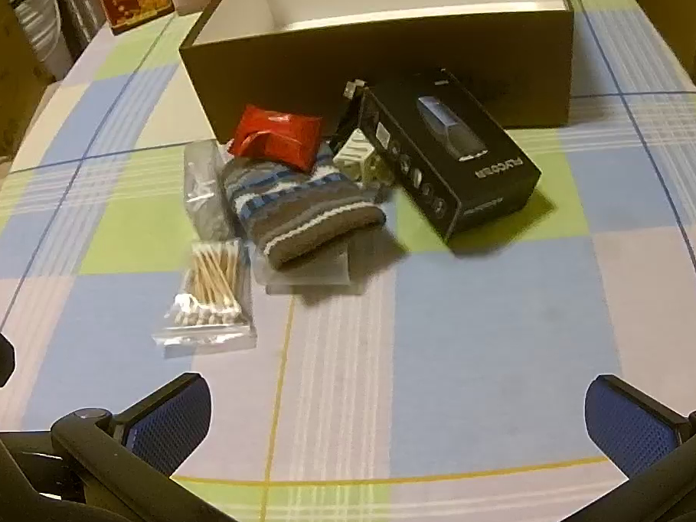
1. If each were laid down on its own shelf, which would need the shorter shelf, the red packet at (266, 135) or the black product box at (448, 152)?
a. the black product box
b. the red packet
b
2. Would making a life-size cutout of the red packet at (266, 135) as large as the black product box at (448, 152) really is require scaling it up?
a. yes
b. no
a
